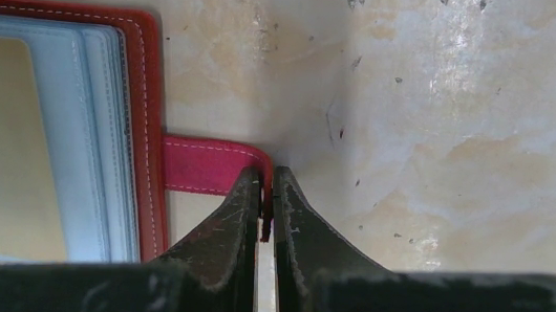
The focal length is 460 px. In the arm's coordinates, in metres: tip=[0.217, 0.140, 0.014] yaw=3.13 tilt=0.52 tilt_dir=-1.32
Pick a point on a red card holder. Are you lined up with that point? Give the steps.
Red card holder: pixel (187, 164)
Where the gripper would land: (270, 171)
Gap right in the image ≈ -0.028 m
Gap up in the image ≈ 0.002 m
Image right, in the arm's axes = (cos(yaw), sin(yaw)) = (cos(3.13), sin(3.13)) = (-1.000, 0.012)
Image up, in the arm's axes = (-sin(yaw), cos(yaw)) = (-0.012, -1.000)
Move = gap right × image right + gap up × image up = -0.028 × (-1.000, 0.012) + 0.002 × (-0.012, -1.000) = (0.028, -0.002) m
Target = tip + move = (0.217, 0.140) + (0.028, -0.002) = (0.245, 0.138) m
Distance to move = √(0.028² + (-0.002)²) = 0.028 m
Lined up (within 0.02 m)? 0.028 ≥ 0.02, so no
